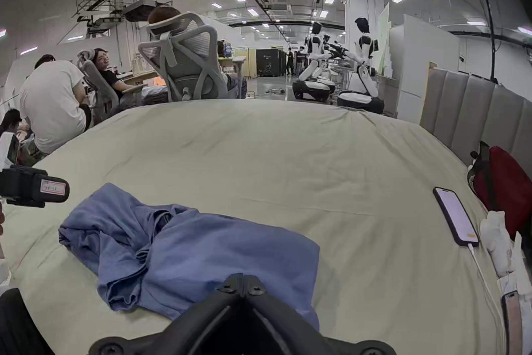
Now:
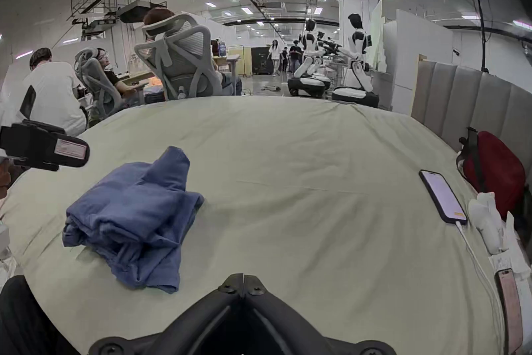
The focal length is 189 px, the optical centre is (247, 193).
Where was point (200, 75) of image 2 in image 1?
[205, 77]
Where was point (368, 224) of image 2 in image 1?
[386, 249]
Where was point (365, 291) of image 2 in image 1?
[381, 324]
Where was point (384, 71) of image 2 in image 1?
[390, 76]
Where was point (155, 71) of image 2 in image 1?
[159, 71]
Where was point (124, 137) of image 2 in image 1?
[125, 140]
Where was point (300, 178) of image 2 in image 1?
[314, 195]
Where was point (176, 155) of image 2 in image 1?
moved
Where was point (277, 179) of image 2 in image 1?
[290, 196]
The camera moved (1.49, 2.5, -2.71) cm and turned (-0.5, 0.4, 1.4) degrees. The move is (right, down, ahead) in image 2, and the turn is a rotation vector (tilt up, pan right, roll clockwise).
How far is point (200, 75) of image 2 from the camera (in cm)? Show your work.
Same point in image 1: (205, 77)
Lens distortion: too large to triangulate
Depth ≈ 106.0 cm
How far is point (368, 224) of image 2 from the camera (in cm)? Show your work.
Same point in image 1: (386, 249)
Lens distortion: too large to triangulate
Depth ≈ 23.3 cm
